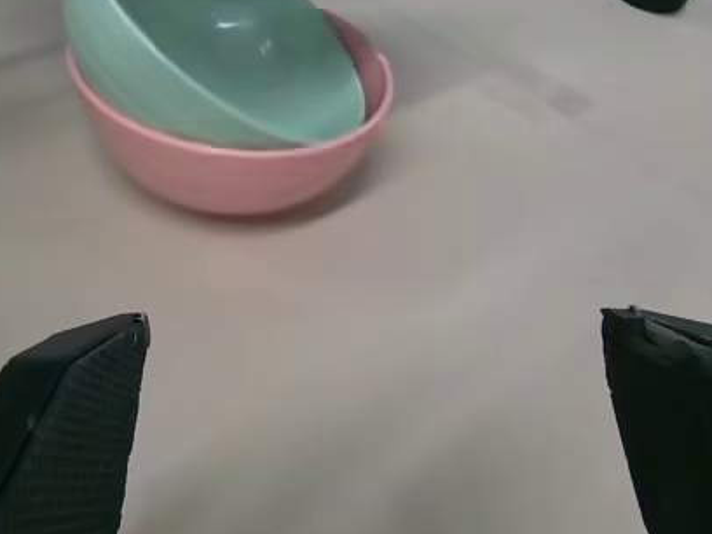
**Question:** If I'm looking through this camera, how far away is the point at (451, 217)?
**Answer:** 12.5 inches

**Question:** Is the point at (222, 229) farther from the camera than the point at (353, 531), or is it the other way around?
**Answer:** The point at (222, 229)

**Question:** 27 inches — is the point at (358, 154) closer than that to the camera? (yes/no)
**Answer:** Yes

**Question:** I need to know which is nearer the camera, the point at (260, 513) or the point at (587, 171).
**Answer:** The point at (260, 513)

